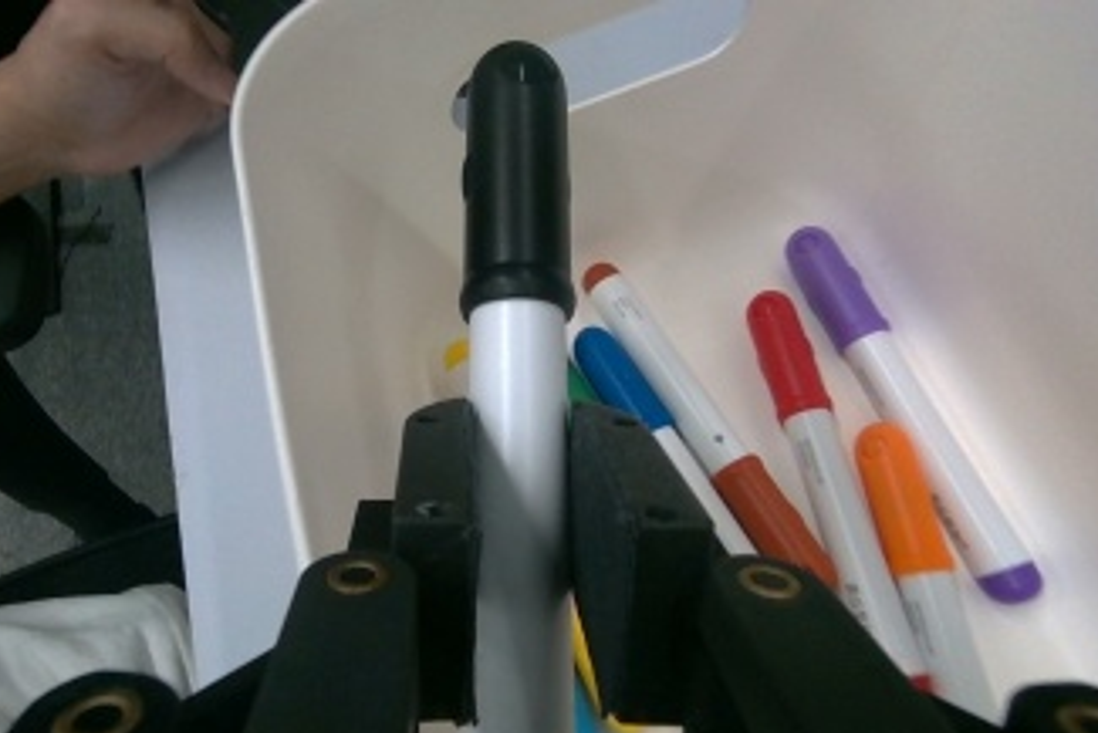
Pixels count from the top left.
If you covered the right half of this photo with your hand, would most of the white bin at pixel x=937, y=126 still be visible? -> No.
Would the NumPy slice img[:, :img.shape[1] // 2] include the magenta marker at pixel x=991, y=548? -> No.
To shrink the gap between the magenta marker at pixel x=991, y=548 and the magenta-capped marker at pixel x=826, y=278, which way in the picture should the magenta marker at pixel x=991, y=548 be slid, right or left? -> Left.
Assuming x increases rightward, does the magenta-capped marker at pixel x=826, y=278 have a smaller x-coordinate than the image's centre pixel? -> No.
